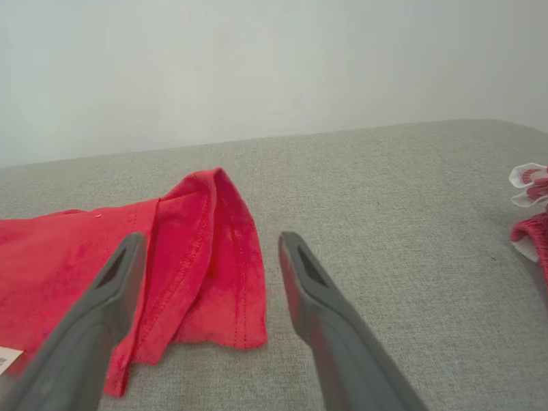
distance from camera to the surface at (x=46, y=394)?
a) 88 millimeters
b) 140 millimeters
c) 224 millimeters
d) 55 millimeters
d
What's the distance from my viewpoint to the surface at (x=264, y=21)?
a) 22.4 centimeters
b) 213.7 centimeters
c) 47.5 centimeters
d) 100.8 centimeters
c
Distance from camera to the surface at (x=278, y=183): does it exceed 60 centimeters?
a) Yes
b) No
b
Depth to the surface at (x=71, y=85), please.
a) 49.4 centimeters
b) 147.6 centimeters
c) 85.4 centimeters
a
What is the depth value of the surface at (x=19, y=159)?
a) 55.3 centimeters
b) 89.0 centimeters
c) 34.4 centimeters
a
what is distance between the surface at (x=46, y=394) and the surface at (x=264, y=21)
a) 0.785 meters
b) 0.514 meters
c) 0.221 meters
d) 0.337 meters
b
